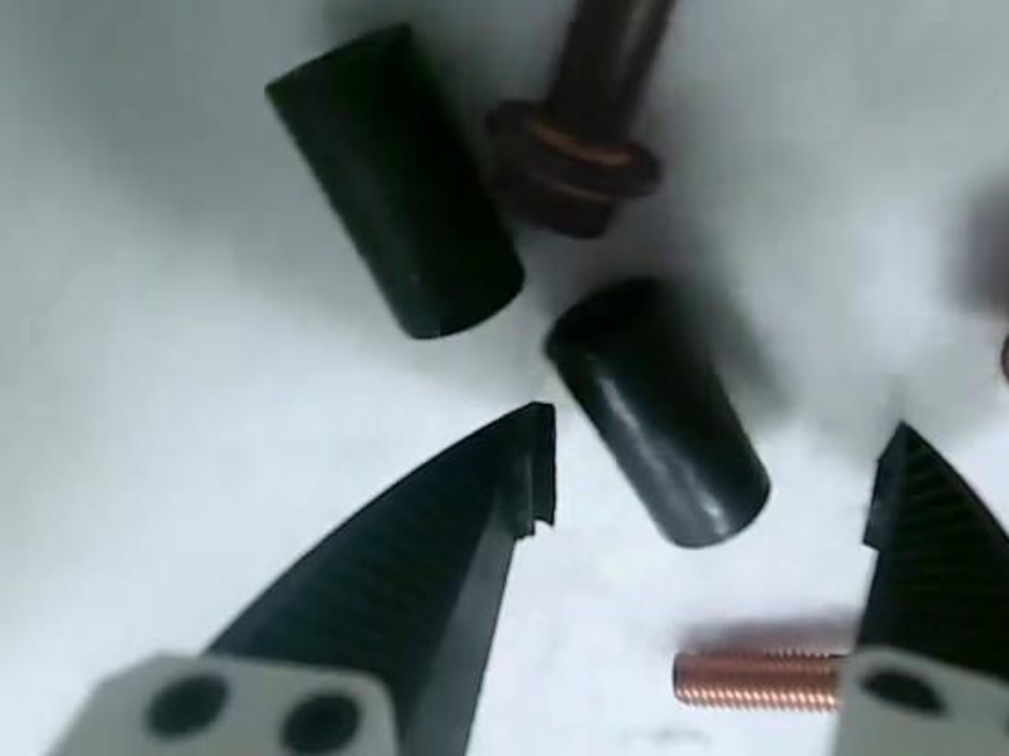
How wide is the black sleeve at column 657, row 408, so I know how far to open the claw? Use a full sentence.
In reality, the black sleeve at column 657, row 408 is 1.9 centimetres wide.

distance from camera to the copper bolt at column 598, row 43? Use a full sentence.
The image puts the copper bolt at column 598, row 43 at a depth of 9.3 centimetres.

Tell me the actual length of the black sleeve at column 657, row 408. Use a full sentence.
The longest measurement of the black sleeve at column 657, row 408 is around 3.9 centimetres.

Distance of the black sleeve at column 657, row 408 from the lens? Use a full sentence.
The black sleeve at column 657, row 408 appears at a camera distance of 11.0 centimetres.

